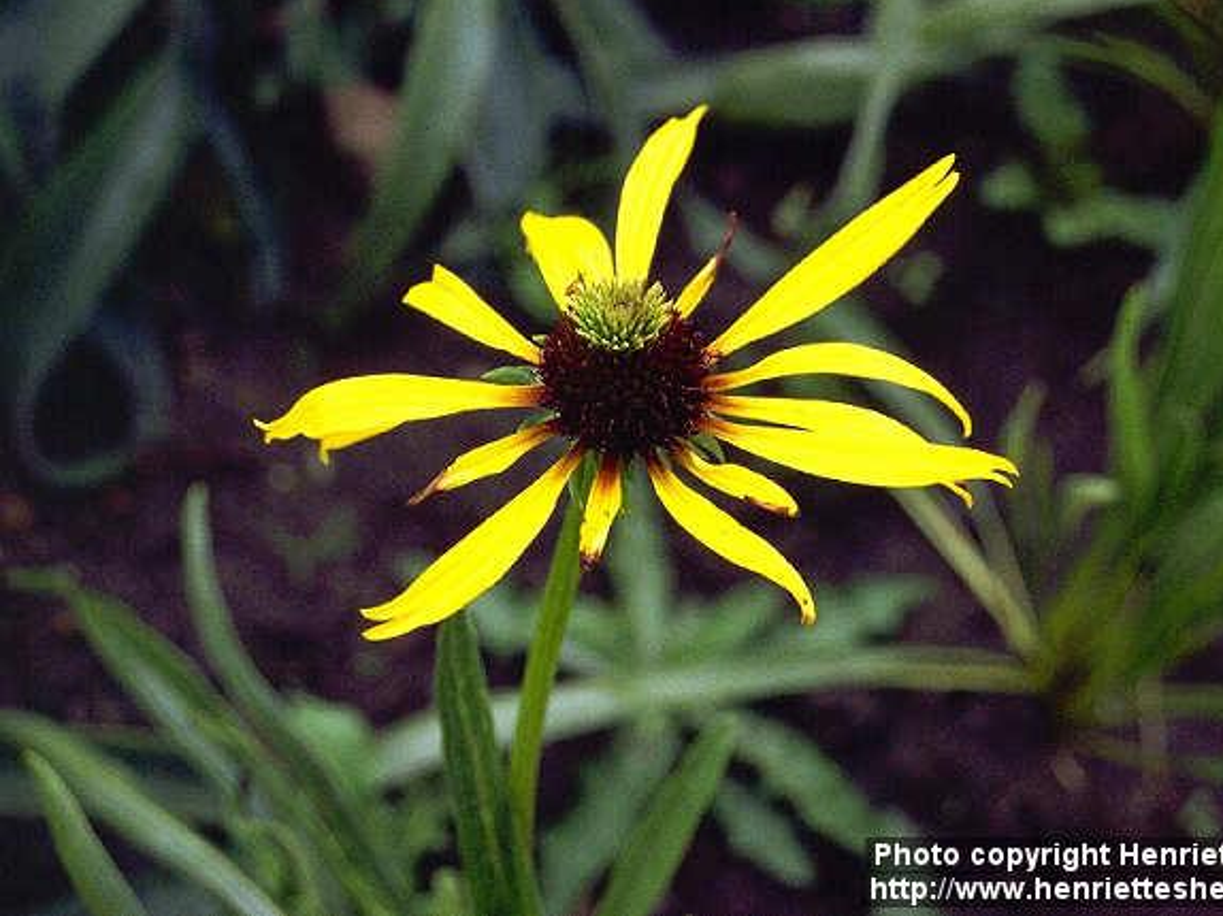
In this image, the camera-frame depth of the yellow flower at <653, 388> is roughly 259 millimeters.
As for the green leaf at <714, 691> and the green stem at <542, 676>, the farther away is the green leaf.
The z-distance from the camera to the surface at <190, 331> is 473 millimeters.
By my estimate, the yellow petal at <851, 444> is 244 millimeters from the camera.
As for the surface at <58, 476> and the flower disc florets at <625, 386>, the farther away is the surface at <58, 476>.
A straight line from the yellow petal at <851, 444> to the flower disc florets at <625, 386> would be 28 millimeters long.
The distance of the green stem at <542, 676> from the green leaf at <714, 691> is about 136 millimeters.
